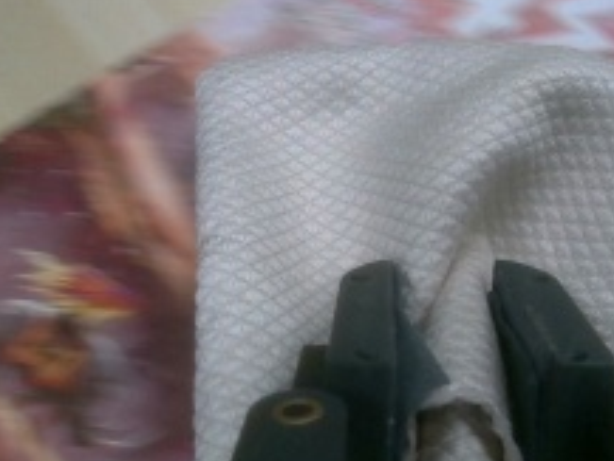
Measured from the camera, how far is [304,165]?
10.5 cm

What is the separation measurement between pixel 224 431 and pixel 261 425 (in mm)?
29

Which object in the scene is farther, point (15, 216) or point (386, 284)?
point (15, 216)

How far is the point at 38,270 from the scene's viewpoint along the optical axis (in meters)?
0.126

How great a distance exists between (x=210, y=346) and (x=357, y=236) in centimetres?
2.8

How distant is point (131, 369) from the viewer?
115 mm

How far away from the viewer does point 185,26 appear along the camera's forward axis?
16.0 cm

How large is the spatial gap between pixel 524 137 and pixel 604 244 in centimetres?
2.1

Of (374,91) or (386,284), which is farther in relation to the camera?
(374,91)

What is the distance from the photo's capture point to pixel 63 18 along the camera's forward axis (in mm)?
166

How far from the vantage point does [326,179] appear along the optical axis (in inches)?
4.05

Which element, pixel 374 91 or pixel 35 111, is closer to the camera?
pixel 374 91

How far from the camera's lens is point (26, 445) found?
0.363 ft

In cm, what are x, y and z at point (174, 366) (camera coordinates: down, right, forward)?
(2.5, -2.4, 11.3)

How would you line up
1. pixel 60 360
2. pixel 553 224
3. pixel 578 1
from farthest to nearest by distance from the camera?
pixel 578 1 → pixel 60 360 → pixel 553 224

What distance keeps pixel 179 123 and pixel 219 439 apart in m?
0.074

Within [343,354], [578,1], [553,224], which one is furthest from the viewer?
[578,1]

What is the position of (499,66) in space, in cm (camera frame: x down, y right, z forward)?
(-2.8, 3.3, 10.5)

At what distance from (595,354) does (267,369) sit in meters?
0.046

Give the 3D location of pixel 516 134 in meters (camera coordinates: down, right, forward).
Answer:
(-0.015, 0.032, 0.093)

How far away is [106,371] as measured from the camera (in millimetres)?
115

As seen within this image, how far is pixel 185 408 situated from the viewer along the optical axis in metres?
0.105
